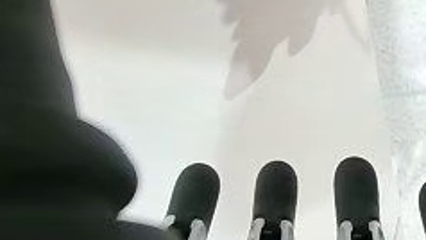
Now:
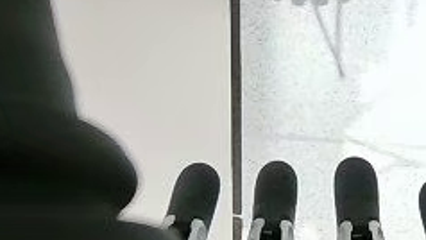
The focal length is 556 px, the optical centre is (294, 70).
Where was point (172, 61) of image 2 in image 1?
[339, 35]
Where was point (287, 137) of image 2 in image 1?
[425, 90]
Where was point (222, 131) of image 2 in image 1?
[373, 93]
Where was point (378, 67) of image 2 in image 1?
out of view
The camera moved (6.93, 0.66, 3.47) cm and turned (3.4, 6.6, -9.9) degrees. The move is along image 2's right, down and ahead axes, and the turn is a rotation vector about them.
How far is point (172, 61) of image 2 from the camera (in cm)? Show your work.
In image 1: (339, 35)
Lens distortion: small
Without the rotation = (339, 35) rotated by (-3.4, -6.6, 9.9) degrees = (278, 71)
Disparity in x = 278 - 172 = 106 px
Pixels from centre = 278 - 294 = -16 px
Depth = (focal length * move right - pixels from centre * move ahead) / disparity = (556 * 6.93 - (-16) * 3.47) / 106 = (3853.08 - (-55.52)) / 106 = 3908.6 / 106 = 36.9 cm
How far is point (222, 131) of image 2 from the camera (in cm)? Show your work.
In image 1: (373, 93)
Lens distortion: small
Without the rotation = (373, 93) rotated by (-3.4, -6.6, 9.9) degrees = (301, 133)
Disparity in x = 301 - 222 = 79 px
Pixels from centre = 301 - 294 = 7 px
Depth = (focal length * move right - pixels from centre * move ahead) / disparity = (556 * 6.93 - 7 * 3.47) / 79 = (3853.08 - 24.29) / 79 = 3828.79 / 79 = 48.5 cm
